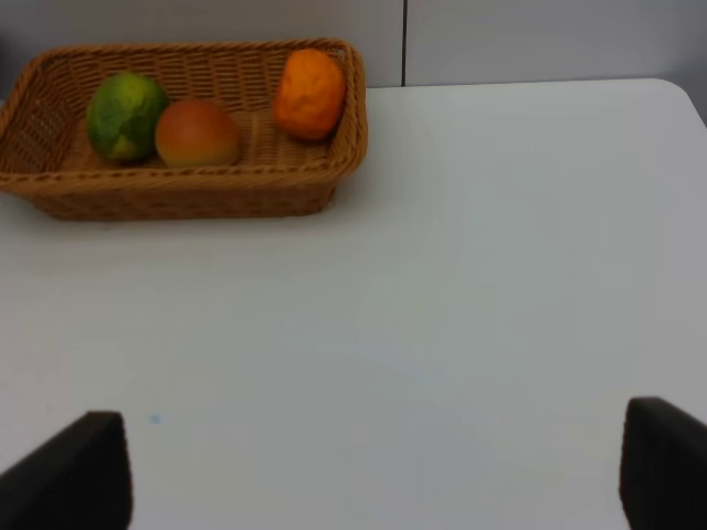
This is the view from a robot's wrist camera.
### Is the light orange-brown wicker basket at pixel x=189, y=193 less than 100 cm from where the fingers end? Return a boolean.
True

